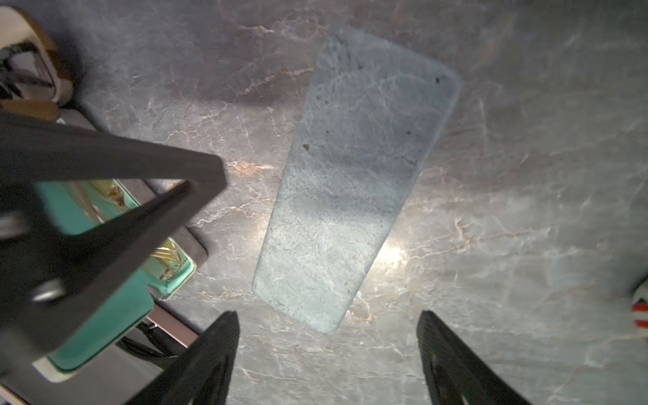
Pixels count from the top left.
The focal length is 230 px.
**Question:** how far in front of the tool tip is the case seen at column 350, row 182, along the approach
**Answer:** 77 mm.

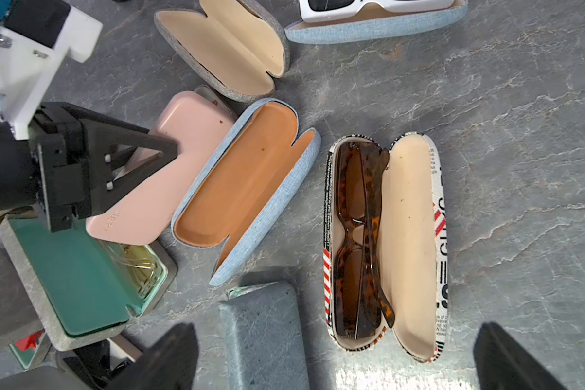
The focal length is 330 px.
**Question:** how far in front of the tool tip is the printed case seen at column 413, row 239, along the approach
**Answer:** 142 mm.

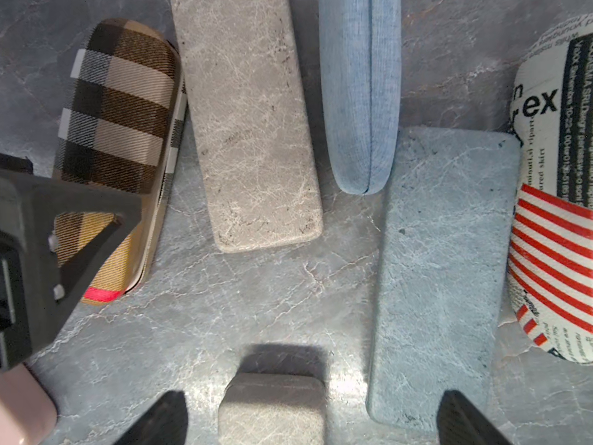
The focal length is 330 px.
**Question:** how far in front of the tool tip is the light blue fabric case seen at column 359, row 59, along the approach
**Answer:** 109 mm.

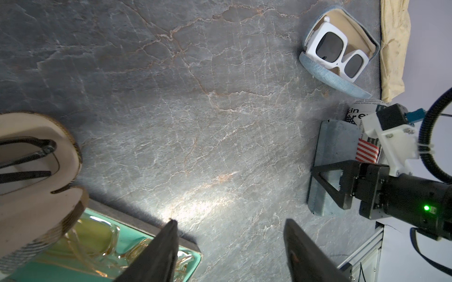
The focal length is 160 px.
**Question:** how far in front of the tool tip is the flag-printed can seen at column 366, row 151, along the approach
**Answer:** 182 mm.

